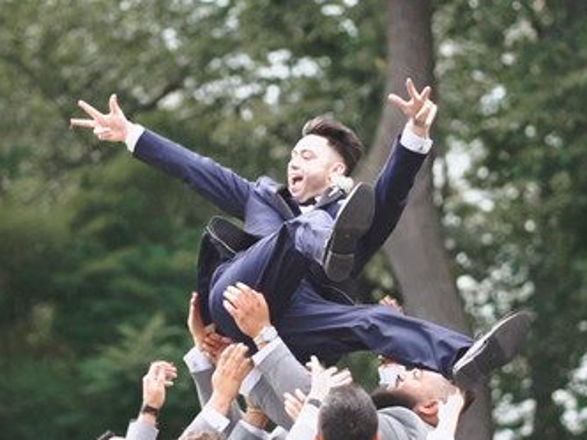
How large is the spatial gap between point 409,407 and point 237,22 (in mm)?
26100

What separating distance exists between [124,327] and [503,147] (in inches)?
190

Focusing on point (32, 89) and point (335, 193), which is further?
point (32, 89)

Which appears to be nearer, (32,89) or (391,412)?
(391,412)

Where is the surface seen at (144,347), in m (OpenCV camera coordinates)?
(-1.71, 1.45, 34.43)

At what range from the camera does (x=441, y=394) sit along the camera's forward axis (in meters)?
11.3

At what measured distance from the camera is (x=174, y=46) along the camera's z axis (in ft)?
132

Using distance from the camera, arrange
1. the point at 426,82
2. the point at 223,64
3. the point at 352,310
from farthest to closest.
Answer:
the point at 223,64 → the point at 426,82 → the point at 352,310

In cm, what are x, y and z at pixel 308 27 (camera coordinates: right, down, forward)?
(18, -231, 3610)

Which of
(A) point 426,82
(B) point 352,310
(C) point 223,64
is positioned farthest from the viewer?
(C) point 223,64

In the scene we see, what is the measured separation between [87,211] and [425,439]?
27970 millimetres

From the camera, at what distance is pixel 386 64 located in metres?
34.7

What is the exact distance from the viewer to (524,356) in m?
37.3

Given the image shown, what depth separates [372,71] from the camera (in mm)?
35873

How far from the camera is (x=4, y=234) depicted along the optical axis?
37216 mm

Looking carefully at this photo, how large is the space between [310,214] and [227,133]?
2722 centimetres

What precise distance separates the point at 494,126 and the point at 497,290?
257 inches

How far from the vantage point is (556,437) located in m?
38.0

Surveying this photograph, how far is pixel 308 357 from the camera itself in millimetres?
11541

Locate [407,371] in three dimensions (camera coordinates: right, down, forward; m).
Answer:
(0.45, 0.61, 12.03)

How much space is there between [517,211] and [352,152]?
75.5 ft

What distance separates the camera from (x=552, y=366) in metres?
37.2
